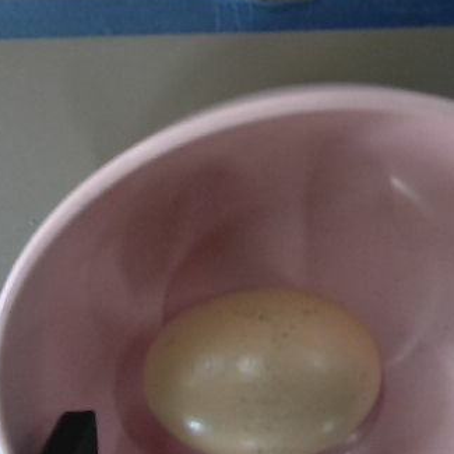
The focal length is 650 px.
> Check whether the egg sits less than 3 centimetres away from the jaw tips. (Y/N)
Y
